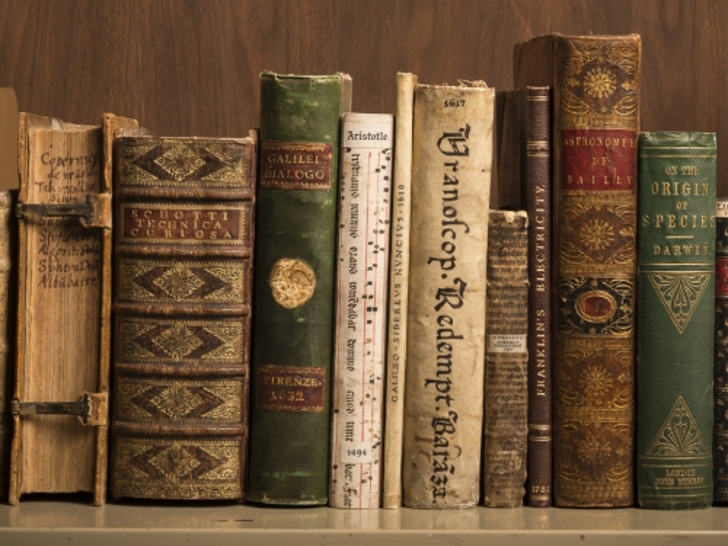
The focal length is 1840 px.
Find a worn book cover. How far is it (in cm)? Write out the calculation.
Pixel: (593, 258)
Opposite edges: (588, 35), (597, 503)
Size in the image = √((597 − 588)² + (503 − 35)²) = 468 px
Real size ≈ 25.0 cm
Distance = focal length × real size ÷ size in the image = 1840 × 25.0 ÷ 468 = 98.3 cm
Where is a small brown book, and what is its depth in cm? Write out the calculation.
Pixel: (61, 309)
Opposite edges: (58, 492), (64, 123)
Size in the image = √((64 − 58)² + (492 − 123)²) = 369 px
Real size ≈ 19.8 cm
Distance = focal length × real size ÷ size in the image = 1840 × 19.8 ÷ 369 = 98.7 cm
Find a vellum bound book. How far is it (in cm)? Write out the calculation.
Pixel: (447, 294)
Opposite edges: (441, 507), (453, 88)
Size in the image = √((453 − 441)² + (507 − 88)²) = 419 px
Real size ≈ 22.4 cm
Distance = focal length × real size ÷ size in the image = 1840 × 22.4 ÷ 419 = 98.4 cm
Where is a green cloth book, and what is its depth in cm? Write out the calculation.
Pixel: (294, 286)
Opposite edges: (286, 504), (303, 76)
Size in the image = √((303 − 286)² + (504 − 76)²) = 428 px
Real size ≈ 22.8 cm
Distance = focal length × real size ÷ size in the image = 1840 × 22.8 ÷ 428 = 98.0 cm
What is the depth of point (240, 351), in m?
0.980
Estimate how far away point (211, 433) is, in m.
0.976
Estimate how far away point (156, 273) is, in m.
0.975
